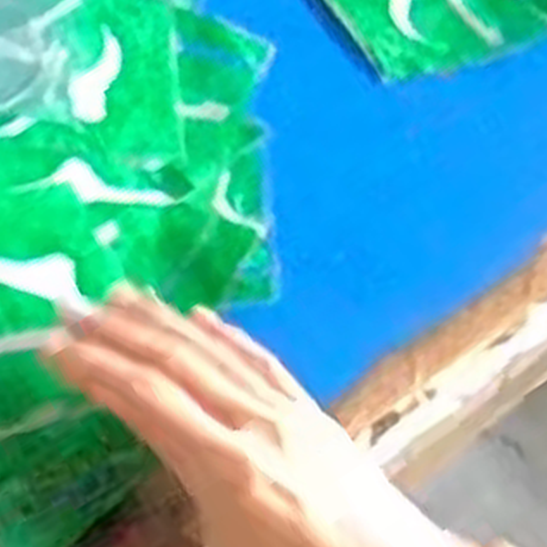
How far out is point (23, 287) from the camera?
1.623 feet

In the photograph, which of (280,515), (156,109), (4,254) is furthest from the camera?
(156,109)

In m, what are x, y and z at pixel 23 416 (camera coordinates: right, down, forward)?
(-0.096, 0.055, 0.461)

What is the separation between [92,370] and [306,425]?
0.08 m

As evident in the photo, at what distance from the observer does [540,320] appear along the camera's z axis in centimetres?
59.9

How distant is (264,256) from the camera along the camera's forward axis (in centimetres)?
55.4

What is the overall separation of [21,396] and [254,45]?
24.1 cm

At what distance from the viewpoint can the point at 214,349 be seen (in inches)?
17.92

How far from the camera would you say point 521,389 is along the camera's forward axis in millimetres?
1076

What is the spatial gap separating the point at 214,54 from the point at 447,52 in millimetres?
141

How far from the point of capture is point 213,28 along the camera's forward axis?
2.025ft

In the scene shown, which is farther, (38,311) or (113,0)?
(113,0)

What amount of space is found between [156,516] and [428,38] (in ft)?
1.13

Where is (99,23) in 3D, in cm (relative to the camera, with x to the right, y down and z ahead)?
(-8.5, -12.2, 58.9)

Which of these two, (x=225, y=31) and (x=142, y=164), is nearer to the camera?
(x=142, y=164)

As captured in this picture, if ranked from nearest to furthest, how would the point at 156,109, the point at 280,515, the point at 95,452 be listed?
1. the point at 280,515
2. the point at 95,452
3. the point at 156,109

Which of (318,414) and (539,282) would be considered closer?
(318,414)

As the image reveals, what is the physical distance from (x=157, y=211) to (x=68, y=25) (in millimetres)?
110

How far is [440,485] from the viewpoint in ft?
4.49

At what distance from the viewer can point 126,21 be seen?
1.948 ft

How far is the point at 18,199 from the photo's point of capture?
0.53 m

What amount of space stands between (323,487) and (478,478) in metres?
0.99

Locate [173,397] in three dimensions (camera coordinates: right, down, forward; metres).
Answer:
(-0.034, 0.043, 0.417)
